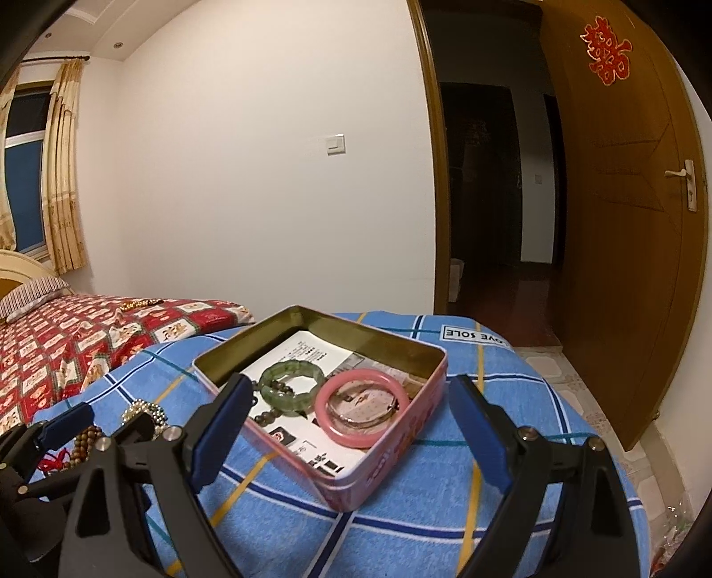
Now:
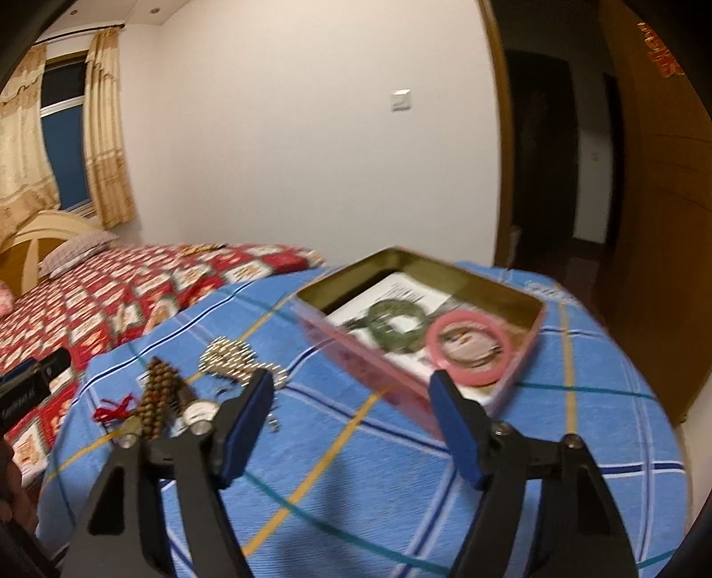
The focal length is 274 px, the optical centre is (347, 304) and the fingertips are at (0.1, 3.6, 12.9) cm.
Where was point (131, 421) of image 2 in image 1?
[65, 471]
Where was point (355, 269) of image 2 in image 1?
[260, 329]
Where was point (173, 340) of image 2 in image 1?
[102, 400]
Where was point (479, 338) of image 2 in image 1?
[379, 395]
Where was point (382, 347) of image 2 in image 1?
[274, 411]
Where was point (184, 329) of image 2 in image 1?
[111, 389]
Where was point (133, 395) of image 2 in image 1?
[67, 450]
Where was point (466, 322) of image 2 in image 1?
[364, 380]
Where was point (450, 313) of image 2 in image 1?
[348, 371]
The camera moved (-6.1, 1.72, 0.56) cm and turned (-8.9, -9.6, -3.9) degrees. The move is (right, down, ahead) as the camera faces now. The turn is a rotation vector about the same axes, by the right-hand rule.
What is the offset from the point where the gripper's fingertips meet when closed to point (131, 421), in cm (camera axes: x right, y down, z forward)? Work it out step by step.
In image 1: (65, 471)
Lens distortion: too large to triangulate
Depth by eye: about 15.1 cm
Right of the camera: about -17.3 cm
Down from the camera: about 9.4 cm
From the fingertips = (right, down, depth) - fingertips = (-17.3, 9.4, 15.1) - (0.1, 3.6, 12.9) = (-17.4, 5.8, 2.2) cm
Would closing now pinch that exact spot? no
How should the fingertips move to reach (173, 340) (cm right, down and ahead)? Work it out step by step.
In image 1: (102, 400)
Lens distortion: too large to triangulate
Depth by eye: about 27.0 cm
Right of the camera: about -20.3 cm
Down from the camera: about 4.3 cm
From the fingertips = (right, down, depth) - fingertips = (-20.3, 4.3, 27.0) - (0.1, 3.6, 12.9) = (-20.4, 0.7, 14.1) cm
Would closing now pinch that exact spot? no
